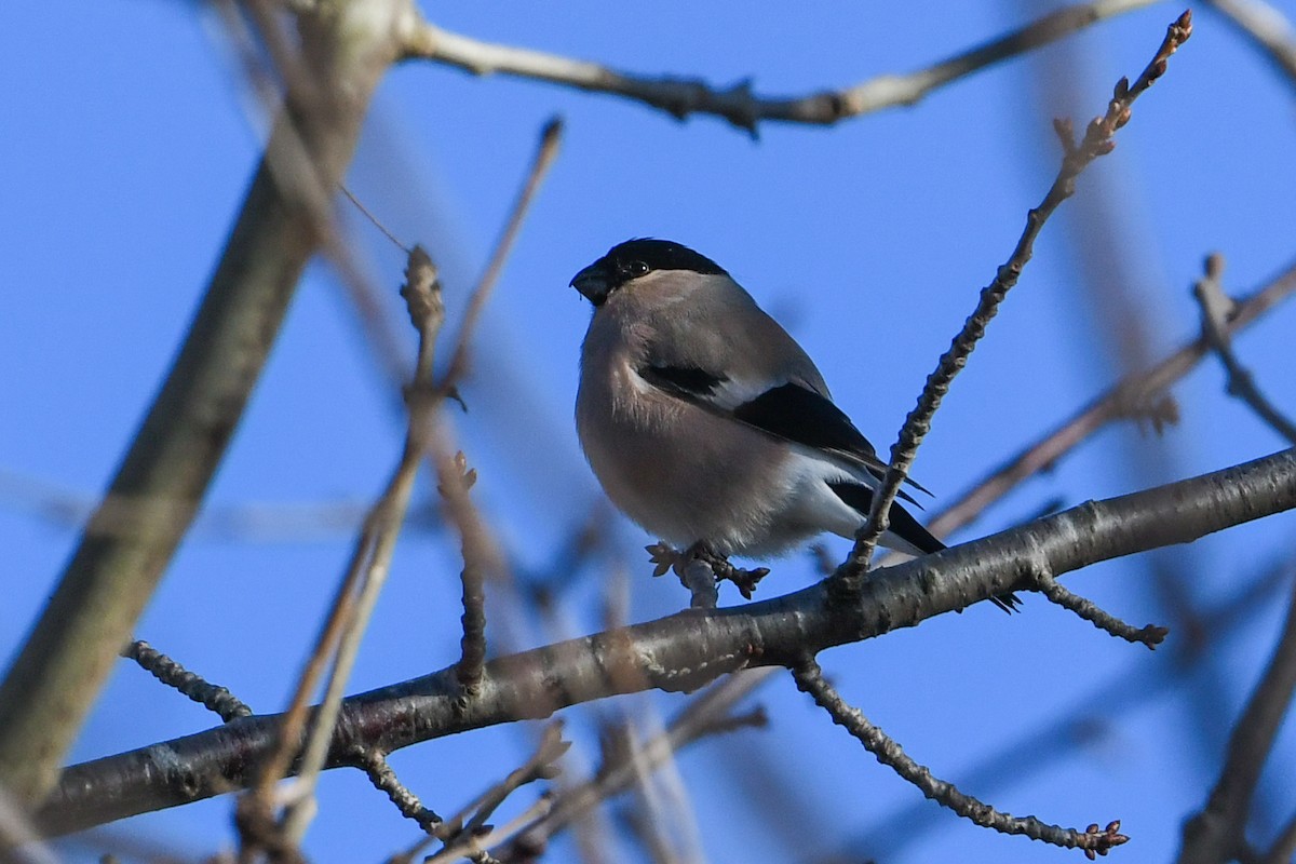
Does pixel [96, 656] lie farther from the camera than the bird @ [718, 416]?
no
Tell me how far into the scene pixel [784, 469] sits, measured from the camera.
approximately 60.8 cm
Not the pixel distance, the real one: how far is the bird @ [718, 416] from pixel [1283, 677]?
approximately 34.0 cm
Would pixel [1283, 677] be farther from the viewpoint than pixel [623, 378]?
no
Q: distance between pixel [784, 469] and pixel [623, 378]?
approximately 5.4 cm
